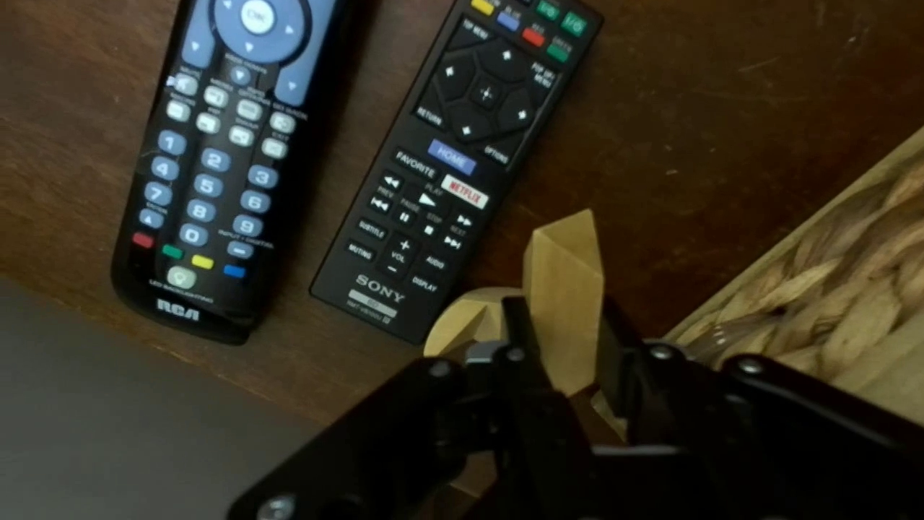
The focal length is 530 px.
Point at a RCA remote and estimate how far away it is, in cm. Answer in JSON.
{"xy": [511, 44], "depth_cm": 16.6}
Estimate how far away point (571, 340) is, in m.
0.164
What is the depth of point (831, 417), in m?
0.102
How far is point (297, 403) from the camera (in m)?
0.215
